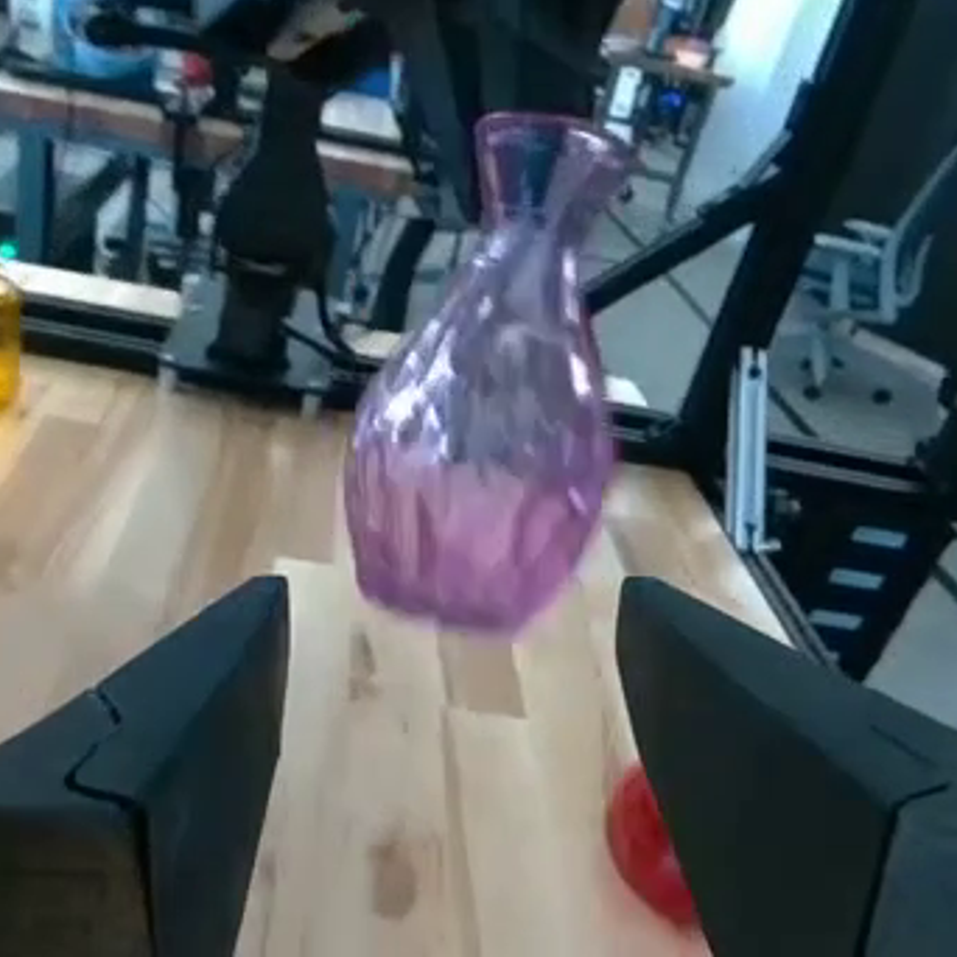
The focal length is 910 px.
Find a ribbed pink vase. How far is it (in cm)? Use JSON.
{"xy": [479, 457], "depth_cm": 18.7}
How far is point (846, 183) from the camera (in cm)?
65.7
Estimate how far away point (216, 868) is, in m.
0.07
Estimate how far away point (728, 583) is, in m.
0.60
